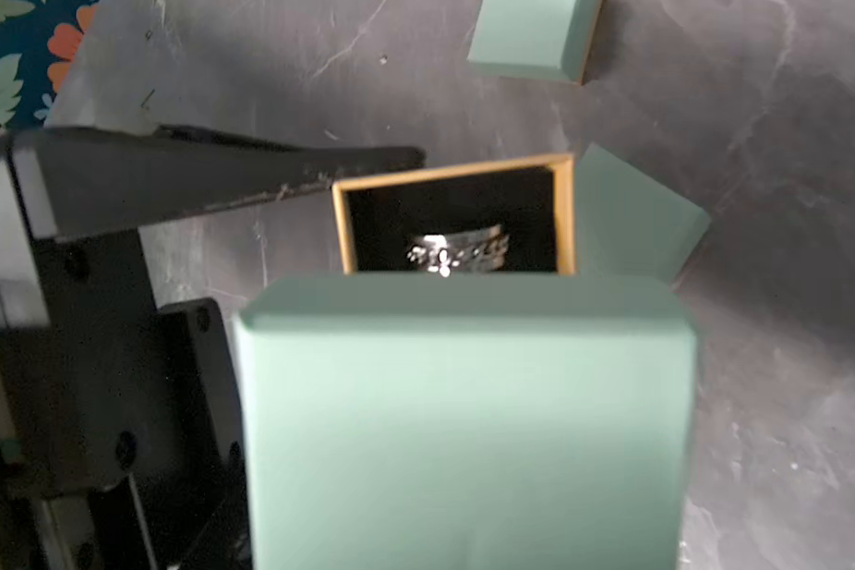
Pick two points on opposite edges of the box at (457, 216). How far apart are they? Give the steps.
Real size ≈ 5.3 cm
Edge pixels: (337, 220), (573, 213)
Apparent size = √((573 − 337)² + (220 − 213)²) = 236 px
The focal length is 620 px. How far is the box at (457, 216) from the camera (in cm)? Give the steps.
Depth = focal length × real size / apparent size = 620 × 5.3 / 236 = 13.9 cm
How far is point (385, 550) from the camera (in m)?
0.073
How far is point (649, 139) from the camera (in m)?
0.268
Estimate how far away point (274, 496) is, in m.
0.073
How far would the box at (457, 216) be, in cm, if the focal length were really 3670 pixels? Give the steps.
Depth = focal length × real size / apparent size = 3670 × 5.3 / 236 = 82.4 cm
